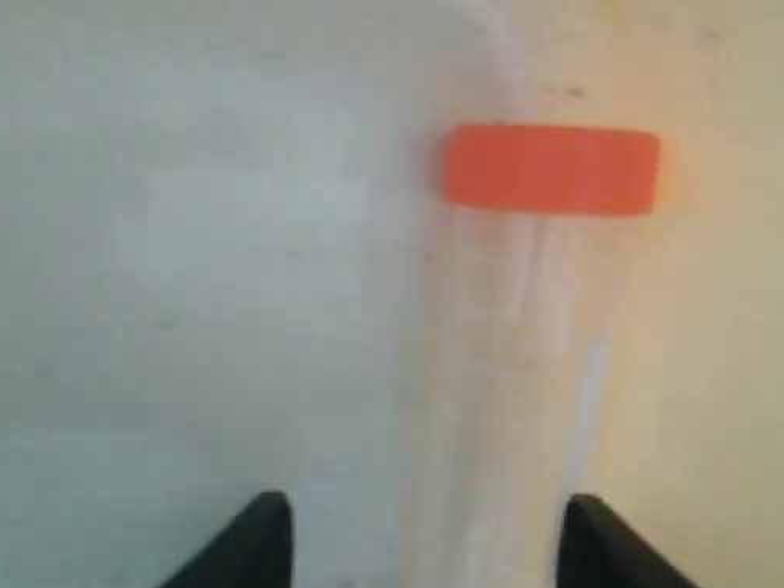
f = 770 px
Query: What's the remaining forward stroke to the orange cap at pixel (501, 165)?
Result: 0.6in.
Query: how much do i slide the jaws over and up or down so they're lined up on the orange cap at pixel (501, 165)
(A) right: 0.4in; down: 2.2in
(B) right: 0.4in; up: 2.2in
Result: (B)
